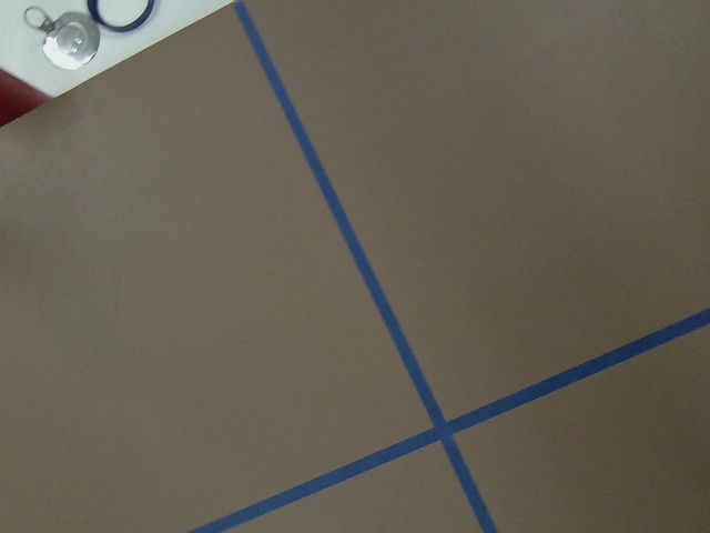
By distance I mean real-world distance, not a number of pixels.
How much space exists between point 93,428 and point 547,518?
36.6cm

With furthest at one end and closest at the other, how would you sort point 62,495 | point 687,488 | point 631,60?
point 62,495 → point 631,60 → point 687,488

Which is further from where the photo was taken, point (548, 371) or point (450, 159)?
point (450, 159)

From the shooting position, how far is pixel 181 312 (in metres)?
0.431

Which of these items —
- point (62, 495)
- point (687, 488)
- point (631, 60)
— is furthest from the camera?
point (62, 495)

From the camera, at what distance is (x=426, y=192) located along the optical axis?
410mm

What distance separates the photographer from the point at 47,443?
1.431 ft

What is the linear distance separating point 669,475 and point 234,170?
0.403 m

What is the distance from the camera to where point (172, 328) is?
0.431 meters

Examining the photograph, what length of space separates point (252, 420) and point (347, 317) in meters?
0.112

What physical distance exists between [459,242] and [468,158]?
0.068 m

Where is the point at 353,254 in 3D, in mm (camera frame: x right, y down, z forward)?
(-1, -11, 410)

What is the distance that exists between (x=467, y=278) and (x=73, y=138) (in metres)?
0.367

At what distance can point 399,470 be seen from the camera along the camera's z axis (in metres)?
0.390

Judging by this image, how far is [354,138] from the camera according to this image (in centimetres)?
42.2

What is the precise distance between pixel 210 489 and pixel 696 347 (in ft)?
1.254

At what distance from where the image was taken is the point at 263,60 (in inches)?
16.96

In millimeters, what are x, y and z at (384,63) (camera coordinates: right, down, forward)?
(24, -169, 427)

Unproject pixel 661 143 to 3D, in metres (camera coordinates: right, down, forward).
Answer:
(0.232, -0.094, 0.388)

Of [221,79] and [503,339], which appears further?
[221,79]

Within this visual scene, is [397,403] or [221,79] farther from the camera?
[221,79]

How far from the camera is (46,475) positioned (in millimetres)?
433

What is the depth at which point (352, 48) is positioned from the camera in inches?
17.02
